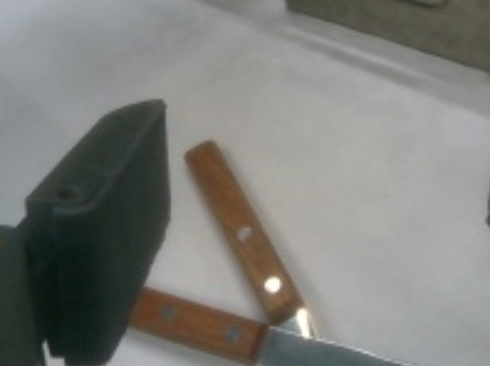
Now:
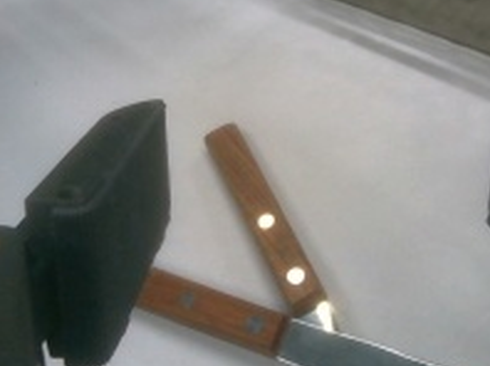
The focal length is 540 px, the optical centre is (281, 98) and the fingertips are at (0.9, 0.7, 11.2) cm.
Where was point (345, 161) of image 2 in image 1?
[321, 172]
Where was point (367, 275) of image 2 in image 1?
[344, 281]
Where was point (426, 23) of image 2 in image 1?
[397, 34]
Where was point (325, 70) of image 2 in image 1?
[301, 84]
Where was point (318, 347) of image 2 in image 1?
[295, 353]
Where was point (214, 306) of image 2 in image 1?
[194, 318]
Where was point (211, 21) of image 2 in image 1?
[191, 41]
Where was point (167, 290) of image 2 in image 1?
[147, 305]
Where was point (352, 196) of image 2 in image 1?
[329, 205]
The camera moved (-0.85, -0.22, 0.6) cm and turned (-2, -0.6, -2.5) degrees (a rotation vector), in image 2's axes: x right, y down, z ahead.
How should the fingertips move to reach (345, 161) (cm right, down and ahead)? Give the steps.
Match in image 1: (321, 172)
Lens distortion: small
With the camera's turn undone = (321, 172) rotated by (2, 0.6, 2.5) degrees = (324, 155)
Parallax in x = 324 - 345 = -21 px
Pixels from centre = 324 - 281 = 43 px
Depth = (focal length · move right - pixels from centre · move ahead) / parallax = (540 · (-0.85) - 43 · 0.6) / (-21) = (-459 - 25.8) / (-21) = -484.8 / (-21) = 23.1 cm
Right of the camera = (x - centre x) · depth / focal length = (345 - 281) · 23.1 / 540 = 2.7 cm
Down from the camera = (y - centre y) · depth / focal length = (161 - 98) · 23.1 / 540 = 2.7 cm
Offset = (right, down, depth) - fingertips = (2.7, 2.7, 23.1) - (0.9, 0.7, 11.2) = (1.8, 2.0, 11.9) cm
Would closing now pinch that exact spot? no
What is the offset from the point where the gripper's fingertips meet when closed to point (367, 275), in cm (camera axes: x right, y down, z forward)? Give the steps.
Match in image 1: (344, 281)
Lens distortion: small
With the camera's turn undone = (344, 281) rotated by (2, 0.6, 2.5) degrees = (341, 263)
Parallax in x = 341 - 367 = -26 px
Pixels from centre = 341 - 281 = 60 px
Depth = (focal length · move right - pixels from centre · move ahead) / parallax = (540 · (-0.85) - 60 · 0.6) / (-26) = (-459 - 36) / (-26) = -495 / (-26) = 19.0 cm
Right of the camera = (x - centre x) · depth / focal length = (367 - 281) · 19.0 / 540 = 3.0 cm
Down from the camera = (y - centre y) · depth / focal length = (275 - 98) · 19.0 / 540 = 6.2 cm
Offset = (right, down, depth) - fingertips = (3.0, 6.2, 19.0) - (0.9, 0.7, 11.2) = (2.1, 5.5, 7.8) cm
Would closing now pinch that exact spot? no
